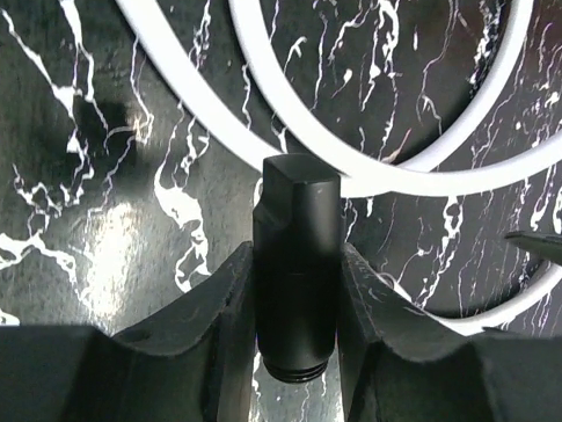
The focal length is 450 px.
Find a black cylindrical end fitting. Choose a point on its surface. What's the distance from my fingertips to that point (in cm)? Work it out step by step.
Where the fingertips would meet: pixel (295, 249), depth: about 14.9 cm
Black cylindrical end fitting: pixel (298, 209), depth: about 11.0 cm
Ahead = object depth - fingertip depth = 11.0 - 14.9 = -3.9 cm
Right of the fingertips: about 0.1 cm
Down from the fingertips: about -1.5 cm
Distance = sqrt(ahead^2 + right^2 + down^2) = sqrt((-3.9)^2 + 0.1^2 + (-1.5)^2) = 4.2 cm
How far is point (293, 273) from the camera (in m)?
0.116
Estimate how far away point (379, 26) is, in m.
0.269
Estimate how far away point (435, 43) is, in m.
0.299
